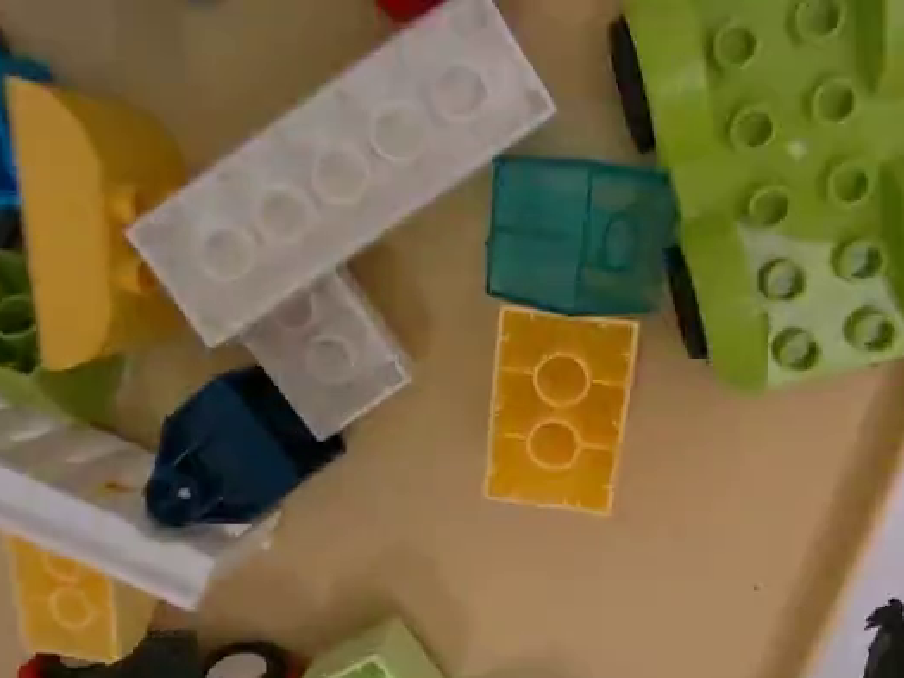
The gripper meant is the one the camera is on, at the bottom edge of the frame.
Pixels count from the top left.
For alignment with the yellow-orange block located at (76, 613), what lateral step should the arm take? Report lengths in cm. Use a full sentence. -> The lateral move that lines the hand up with the yellow-orange block located at (76, 613) is 13.6 cm left.
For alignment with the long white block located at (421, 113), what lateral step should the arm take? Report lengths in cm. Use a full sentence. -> The lateral move that lines the hand up with the long white block located at (421, 113) is 2.5 cm left.
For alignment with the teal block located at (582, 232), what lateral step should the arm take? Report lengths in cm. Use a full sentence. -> The lateral move that lines the hand up with the teal block located at (582, 232) is 1.1 cm right.
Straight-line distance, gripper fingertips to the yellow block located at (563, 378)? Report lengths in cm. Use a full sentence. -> The straight-line distance between the gripper tips and the yellow block located at (563, 378) is 7.9 cm.
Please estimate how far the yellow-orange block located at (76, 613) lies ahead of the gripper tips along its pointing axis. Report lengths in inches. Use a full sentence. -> The gripper's remaining advance to be level with the yellow-orange block located at (76, 613) is 3.2 in.
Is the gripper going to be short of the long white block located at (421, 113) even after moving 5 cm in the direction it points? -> Yep.
